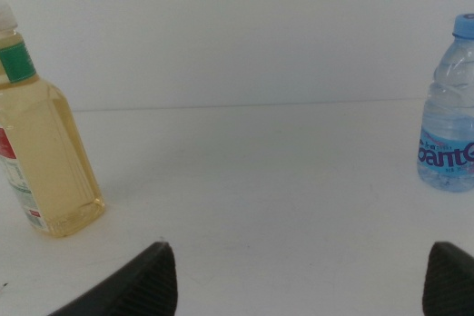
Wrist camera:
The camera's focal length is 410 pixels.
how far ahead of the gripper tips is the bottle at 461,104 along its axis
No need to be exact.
10 in
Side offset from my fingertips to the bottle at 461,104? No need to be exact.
6 in right
